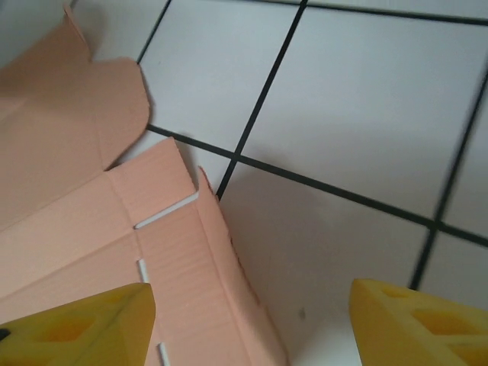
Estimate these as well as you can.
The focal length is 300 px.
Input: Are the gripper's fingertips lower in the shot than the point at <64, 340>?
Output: no
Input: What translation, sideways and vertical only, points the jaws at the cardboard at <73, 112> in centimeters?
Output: left by 12.7 cm and up by 2.3 cm
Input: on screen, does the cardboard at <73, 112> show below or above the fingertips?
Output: above
